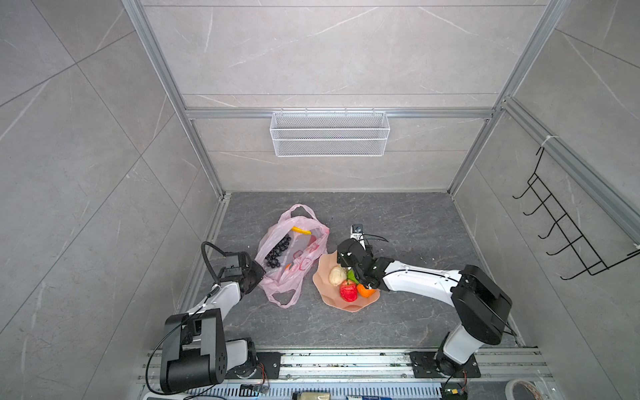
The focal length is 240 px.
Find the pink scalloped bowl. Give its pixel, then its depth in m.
(330, 293), 0.874 m
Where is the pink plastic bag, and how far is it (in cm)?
(292, 244), 103.6 cm
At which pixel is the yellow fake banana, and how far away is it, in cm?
(308, 232), 104.8 cm
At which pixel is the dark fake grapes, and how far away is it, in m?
(272, 258), 0.961 m
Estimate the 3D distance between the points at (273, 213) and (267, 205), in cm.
6.0
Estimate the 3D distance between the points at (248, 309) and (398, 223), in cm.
71.5
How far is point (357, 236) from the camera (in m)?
0.78
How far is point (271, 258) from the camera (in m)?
0.96
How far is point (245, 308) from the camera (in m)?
0.87
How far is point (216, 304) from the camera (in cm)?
50.4
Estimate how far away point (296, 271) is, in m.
0.88
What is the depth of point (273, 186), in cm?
125.3
